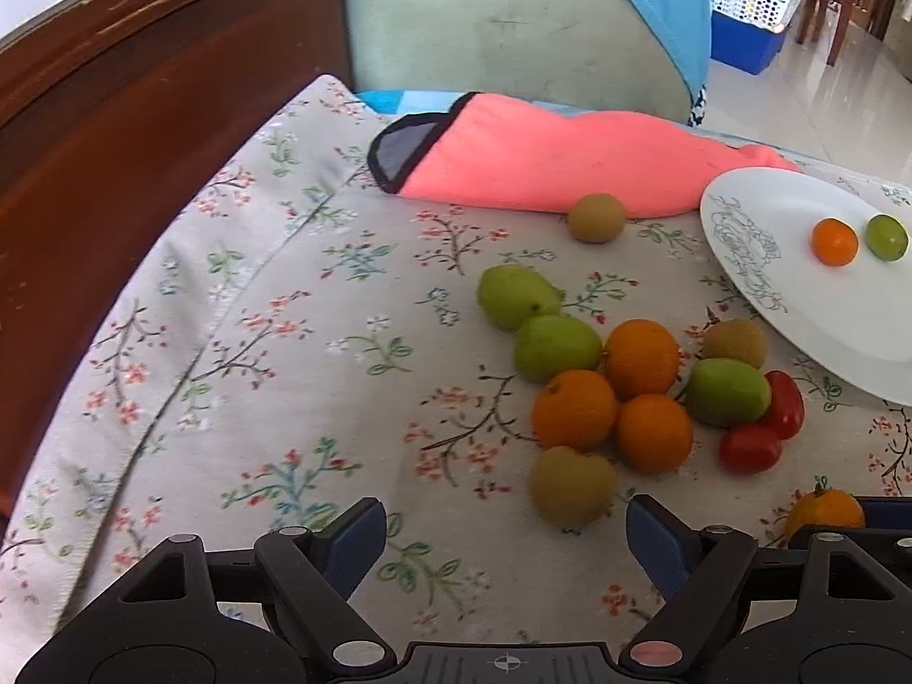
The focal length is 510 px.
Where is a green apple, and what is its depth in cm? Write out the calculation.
Position in the image: (551, 345)
Opposite edges: (514, 357), (597, 333)
Apparent size = sqrt((597 - 514)**2 + (357 - 333)**2) = 86 px
Real size ~ 3.4 cm
Depth = focal length * real size / apparent size = 510 * 3.4 / 86 = 20.2 cm
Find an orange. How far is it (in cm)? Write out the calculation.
Position in the image: (653, 430)
Opposite edges: (654, 394), (654, 473)
Apparent size = 473 - 394 = 79 px
Real size ~ 2.9 cm
Depth = focal length * real size / apparent size = 510 * 2.9 / 79 = 18.7 cm
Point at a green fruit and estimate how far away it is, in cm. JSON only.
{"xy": [725, 390], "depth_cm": 18.4}
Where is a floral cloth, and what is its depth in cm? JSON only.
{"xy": [298, 353], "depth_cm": 21.6}
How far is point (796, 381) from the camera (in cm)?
21.2
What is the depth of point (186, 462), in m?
0.184
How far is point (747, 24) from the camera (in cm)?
122.1
